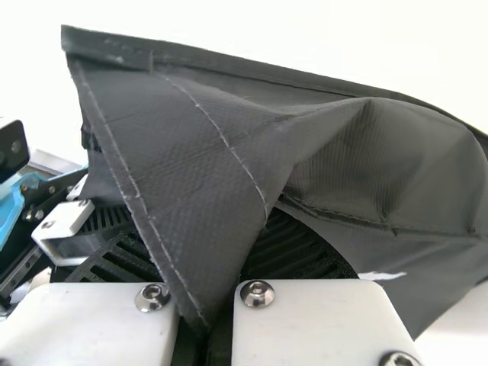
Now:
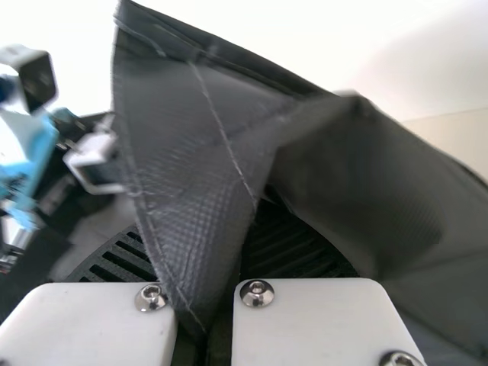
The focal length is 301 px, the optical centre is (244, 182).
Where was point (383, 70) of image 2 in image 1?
[389, 33]
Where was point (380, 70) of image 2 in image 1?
[385, 34]
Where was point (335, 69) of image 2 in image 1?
[346, 37]
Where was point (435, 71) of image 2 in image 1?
[433, 29]
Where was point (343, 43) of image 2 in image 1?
[357, 10]
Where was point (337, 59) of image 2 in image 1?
[349, 27]
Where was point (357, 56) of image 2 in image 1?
[367, 22]
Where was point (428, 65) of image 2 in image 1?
[427, 25]
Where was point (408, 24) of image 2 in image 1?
out of view
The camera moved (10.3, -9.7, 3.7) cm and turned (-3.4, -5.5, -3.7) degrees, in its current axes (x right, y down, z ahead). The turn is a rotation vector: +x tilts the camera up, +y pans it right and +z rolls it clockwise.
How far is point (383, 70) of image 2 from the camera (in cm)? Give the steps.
In image 1: (389, 33)
Lens distortion: small
Corrected for the turn = (389, 33) rotated by (3.4, 5.5, 3.7) degrees = (443, 12)
Parallax in x = 443 − 383 = 60 px
Pixels from centre = 443 − 244 = 199 px
Depth = (focal length × move right − pixels from centre × move ahead) ÷ parallax = (301 × 10.3 − 199 × 3.7) ÷ 60 = (3100.3 − 736.3) ÷ 60 = 2364 ÷ 60 = 39.4 cm
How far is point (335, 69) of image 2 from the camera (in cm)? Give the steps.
In image 1: (346, 37)
Lens distortion: small
Corrected for the turn = (346, 37) rotated by (3.4, 5.5, 3.7) degrees = (394, 16)
Parallax in x = 394 − 335 = 59 px
Pixels from centre = 394 − 244 = 150 px
Depth = (focal length × move right − pixels from centre × move ahead) ÷ parallax = (301 × 10.3 − 150 × 3.7) ÷ 59 = (3100.3 − 555) ÷ 59 = 2545.3 ÷ 59 = 43.1 cm
